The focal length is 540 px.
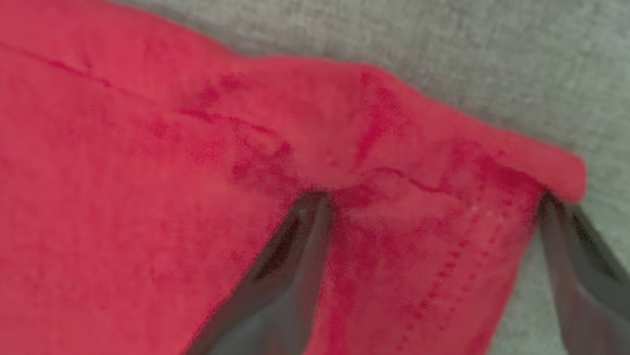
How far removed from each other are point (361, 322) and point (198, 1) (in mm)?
64

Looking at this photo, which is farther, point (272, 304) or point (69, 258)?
point (69, 258)

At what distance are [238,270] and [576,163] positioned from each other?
0.066m

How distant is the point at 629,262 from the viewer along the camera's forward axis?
8.9cm

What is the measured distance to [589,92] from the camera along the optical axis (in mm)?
81

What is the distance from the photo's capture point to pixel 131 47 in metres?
0.093

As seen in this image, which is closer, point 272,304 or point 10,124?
point 272,304

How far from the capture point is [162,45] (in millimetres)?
91

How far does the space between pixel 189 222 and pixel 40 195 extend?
0.089 ft

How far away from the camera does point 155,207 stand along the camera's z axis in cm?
10.4

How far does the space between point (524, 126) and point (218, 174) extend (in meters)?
0.055

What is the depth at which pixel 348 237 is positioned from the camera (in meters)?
0.100

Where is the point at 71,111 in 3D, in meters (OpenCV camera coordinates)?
(-0.041, -0.011, 0.100)

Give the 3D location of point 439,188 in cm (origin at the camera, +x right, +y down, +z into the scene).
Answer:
(2.2, 0.2, 9.2)

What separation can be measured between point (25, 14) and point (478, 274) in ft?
0.288

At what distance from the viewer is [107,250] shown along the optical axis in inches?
4.27

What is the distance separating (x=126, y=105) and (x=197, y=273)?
1.30 inches

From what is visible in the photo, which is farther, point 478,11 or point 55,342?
point 55,342

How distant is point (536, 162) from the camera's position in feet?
0.277

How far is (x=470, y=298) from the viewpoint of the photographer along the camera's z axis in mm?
96

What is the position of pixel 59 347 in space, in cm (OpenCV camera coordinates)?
(-5.1, 3.4, 11.9)
